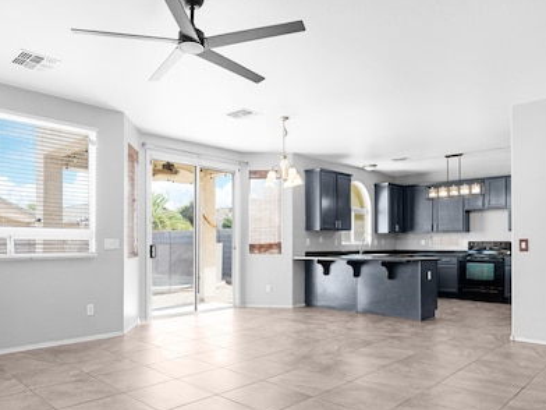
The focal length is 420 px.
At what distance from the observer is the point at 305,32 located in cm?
328

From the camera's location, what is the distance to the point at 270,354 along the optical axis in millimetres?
4035

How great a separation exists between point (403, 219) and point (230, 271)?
4.72m

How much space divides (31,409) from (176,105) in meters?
3.37

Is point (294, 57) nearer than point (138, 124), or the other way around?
point (294, 57)

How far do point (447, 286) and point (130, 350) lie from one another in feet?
22.9

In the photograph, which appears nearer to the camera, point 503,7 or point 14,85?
point 503,7

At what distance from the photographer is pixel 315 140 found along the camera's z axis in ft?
21.8

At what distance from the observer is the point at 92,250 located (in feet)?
14.9

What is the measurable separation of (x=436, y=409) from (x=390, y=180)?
26.4 ft

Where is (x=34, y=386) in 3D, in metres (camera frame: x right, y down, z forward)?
(-1.80, 1.37, 2.89)

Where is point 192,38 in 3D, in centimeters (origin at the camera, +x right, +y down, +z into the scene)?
(-50, -101, 259)

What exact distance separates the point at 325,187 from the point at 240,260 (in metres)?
2.00

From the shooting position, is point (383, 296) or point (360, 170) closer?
point (383, 296)

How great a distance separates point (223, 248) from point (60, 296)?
351cm

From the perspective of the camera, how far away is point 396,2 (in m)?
2.95

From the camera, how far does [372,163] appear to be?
345 inches

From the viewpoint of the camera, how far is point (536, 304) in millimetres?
4761

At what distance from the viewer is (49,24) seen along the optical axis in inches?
116

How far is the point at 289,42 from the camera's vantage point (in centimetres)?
343

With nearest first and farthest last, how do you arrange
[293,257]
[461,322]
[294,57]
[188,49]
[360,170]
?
[188,49] → [294,57] → [461,322] → [293,257] → [360,170]

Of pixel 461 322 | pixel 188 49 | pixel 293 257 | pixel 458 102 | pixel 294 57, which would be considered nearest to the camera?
pixel 188 49

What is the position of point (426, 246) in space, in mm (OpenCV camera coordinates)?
(3525, 984, 10280)
